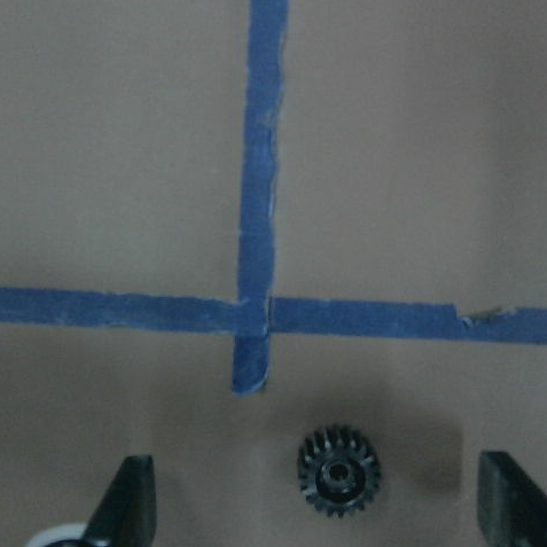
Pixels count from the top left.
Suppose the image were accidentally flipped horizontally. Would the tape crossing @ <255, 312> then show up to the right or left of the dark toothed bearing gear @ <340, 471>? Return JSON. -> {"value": "right"}
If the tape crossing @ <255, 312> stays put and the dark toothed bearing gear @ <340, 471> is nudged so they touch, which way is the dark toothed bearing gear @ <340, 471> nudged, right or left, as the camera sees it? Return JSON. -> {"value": "left"}
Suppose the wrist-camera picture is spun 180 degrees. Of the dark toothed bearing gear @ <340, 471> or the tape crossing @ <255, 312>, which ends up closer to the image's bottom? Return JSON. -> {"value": "the tape crossing"}
